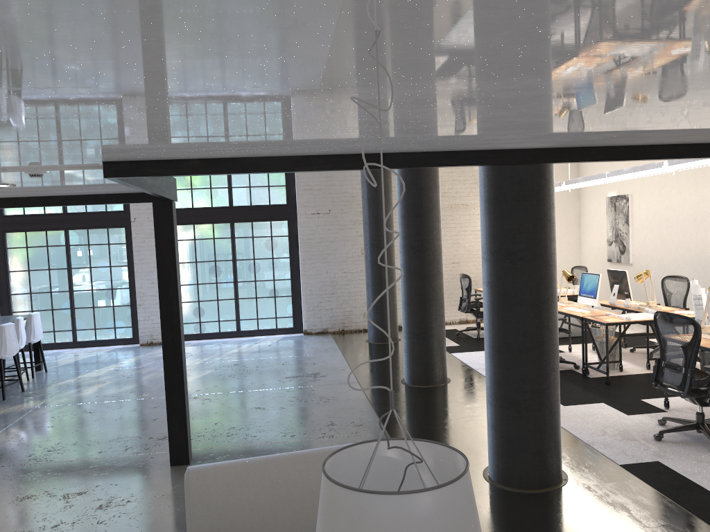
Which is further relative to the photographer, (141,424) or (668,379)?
(141,424)

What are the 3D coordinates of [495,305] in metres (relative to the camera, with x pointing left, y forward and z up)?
(-0.99, 4.36, -0.22)

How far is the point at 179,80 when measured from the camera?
64.9 inches

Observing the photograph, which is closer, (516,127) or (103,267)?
(516,127)

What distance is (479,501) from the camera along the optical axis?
419 cm

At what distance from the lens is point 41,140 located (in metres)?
2.45

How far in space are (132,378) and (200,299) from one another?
3.30 meters

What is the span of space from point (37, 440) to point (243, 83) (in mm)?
5547

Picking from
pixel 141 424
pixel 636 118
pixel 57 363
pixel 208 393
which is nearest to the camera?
pixel 636 118

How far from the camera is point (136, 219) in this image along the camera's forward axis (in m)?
11.2

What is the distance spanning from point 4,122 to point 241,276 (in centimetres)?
980

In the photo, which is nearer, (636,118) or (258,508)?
(636,118)

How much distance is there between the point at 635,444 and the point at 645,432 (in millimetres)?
345

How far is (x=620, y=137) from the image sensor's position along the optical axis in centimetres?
314

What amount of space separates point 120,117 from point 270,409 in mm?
5042

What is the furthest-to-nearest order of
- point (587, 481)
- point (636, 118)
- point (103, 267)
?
point (103, 267)
point (587, 481)
point (636, 118)

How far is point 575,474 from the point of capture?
15.0 ft

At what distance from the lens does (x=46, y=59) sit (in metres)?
1.41

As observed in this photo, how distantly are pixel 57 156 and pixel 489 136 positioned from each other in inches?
79.9

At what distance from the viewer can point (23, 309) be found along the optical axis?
11.3 metres

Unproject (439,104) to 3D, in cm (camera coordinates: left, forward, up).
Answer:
(-29, 211, 59)

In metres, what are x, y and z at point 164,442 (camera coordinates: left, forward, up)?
(1.78, 5.73, -1.56)

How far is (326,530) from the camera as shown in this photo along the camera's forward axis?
1.30 m
